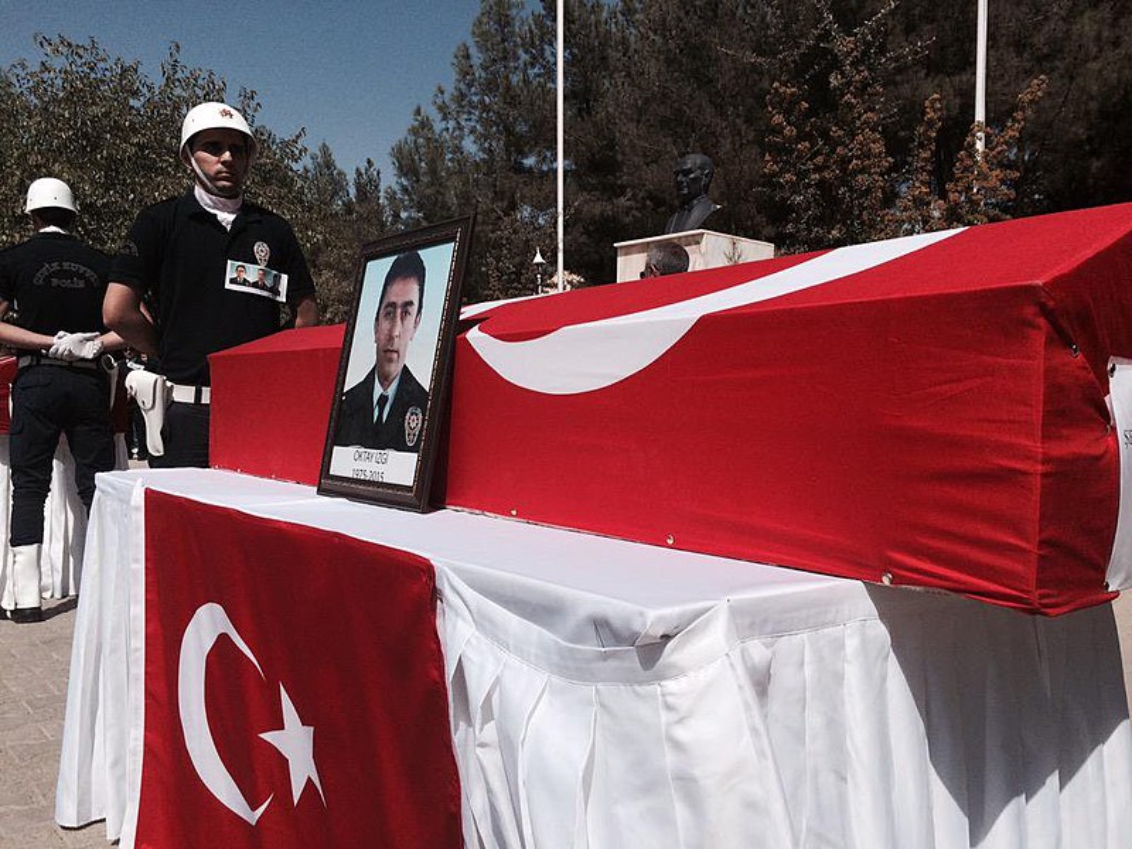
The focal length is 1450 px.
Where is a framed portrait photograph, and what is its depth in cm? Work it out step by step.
Pixel: (395, 367)
Edge pixels: (367, 500), (426, 228)
Size in the image = sqrt((426 - 367)^2 + (500 - 228)^2) = 278 px
True size: about 59.7 cm
Distance from the camera = focal length * true size / size in the image = 1450 * 59.7 / 278 = 311.4 cm
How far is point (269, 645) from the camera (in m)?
2.95
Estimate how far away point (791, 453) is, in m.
2.46
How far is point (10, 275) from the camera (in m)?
5.87
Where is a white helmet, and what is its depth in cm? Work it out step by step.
Pixel: (215, 123)
Edge pixels: (186, 118), (255, 137)
Size in the image = sqrt((255 - 186)^2 + (137 - 118)^2) = 72 px
True size: about 20.7 cm
Distance from the camera = focal length * true size / size in the image = 1450 * 20.7 / 72 = 416.9 cm
